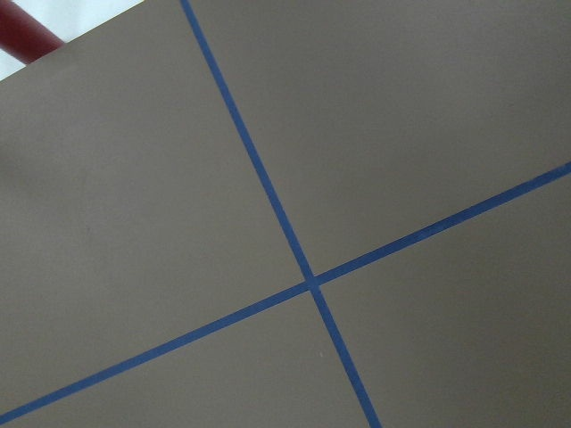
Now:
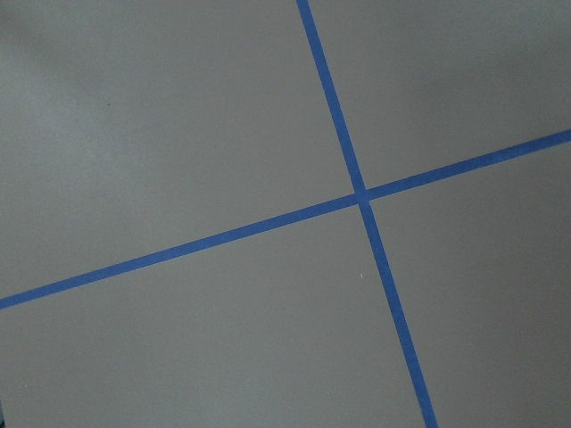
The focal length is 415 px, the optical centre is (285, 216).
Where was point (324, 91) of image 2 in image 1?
[269, 195]
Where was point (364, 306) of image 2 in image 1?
[327, 382]
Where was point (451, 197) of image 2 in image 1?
[388, 274]
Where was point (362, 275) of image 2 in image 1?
[322, 354]
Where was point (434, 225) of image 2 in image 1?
[377, 301]
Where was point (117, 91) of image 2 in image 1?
[95, 215]
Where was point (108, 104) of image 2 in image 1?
[88, 228]
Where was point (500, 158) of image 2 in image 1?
[424, 235]
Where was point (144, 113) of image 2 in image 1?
[119, 232]
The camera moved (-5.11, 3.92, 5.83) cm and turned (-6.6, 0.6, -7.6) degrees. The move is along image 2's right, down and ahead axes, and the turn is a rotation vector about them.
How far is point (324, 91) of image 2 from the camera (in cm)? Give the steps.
Match in image 1: (269, 195)
Lens distortion: small
Without the rotation = (269, 195) rotated by (6.6, -0.6, 7.6) degrees = (271, 144)
Parallax in x = 271 - 324 = -53 px
Pixels from centre = 271 - 285 = -14 px
Depth = (focal length * move right - pixels from centre * move ahead) / parallax = (415 * (-5.11) - (-14) * 5.83) / (-53) = (-2120.65 - (-81.62)) / (-53) = -2039.03 / (-53) = 38.5 cm
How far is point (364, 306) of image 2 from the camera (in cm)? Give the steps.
Match in image 1: (327, 382)
Lens distortion: small
Without the rotation = (327, 382) rotated by (6.6, -0.6, 7.6) degrees = (303, 332)
Parallax in x = 303 - 364 = -61 px
Pixels from centre = 303 - 285 = 18 px
Depth = (focal length * move right - pixels from centre * move ahead) / parallax = (415 * (-5.11) - 18 * 5.83) / (-61) = (-2120.65 - 104.94) / (-61) = -2225.59 / (-61) = 36.5 cm
